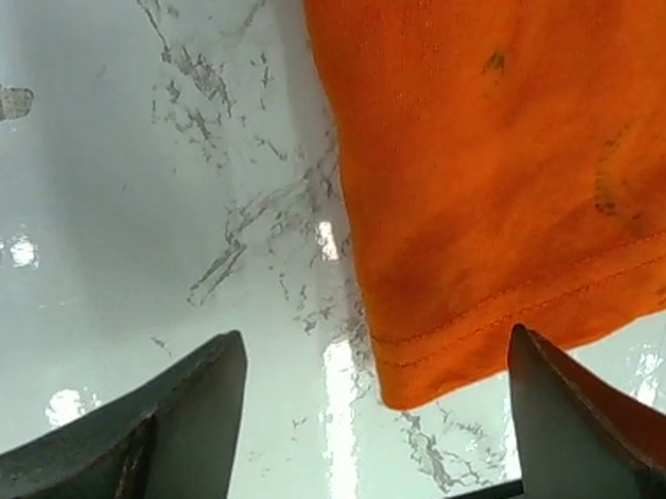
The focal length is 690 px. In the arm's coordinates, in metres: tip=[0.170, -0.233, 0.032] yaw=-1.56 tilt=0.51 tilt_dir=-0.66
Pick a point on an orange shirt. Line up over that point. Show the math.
Orange shirt: at (582, 69)
Spot straight below the gripper: (339, 295)
Offset right in the image ≈ 0.055 m
Offset up in the image ≈ 0.053 m
Image right, in the arm's axes = (cos(yaw), sin(yaw)) = (cos(-1.56), sin(-1.56)) = (0.011, -1.000)
Image up, in the arm's axes = (-sin(yaw), cos(yaw)) = (1.000, 0.011)
Move = offset right * image right + offset up * image up = 0.055 * (0.011, -1.000) + 0.053 * (1.000, 0.011) = (0.054, -0.054) m
Target = tip + move = (0.170, -0.233) + (0.054, -0.054) = (0.224, -0.287) m
Length of the move = sqrt(0.054^2 + (-0.054)^2) = 0.076 m
Lined up before the move (within 0.02 m)? 0.076 >= 0.02, so no
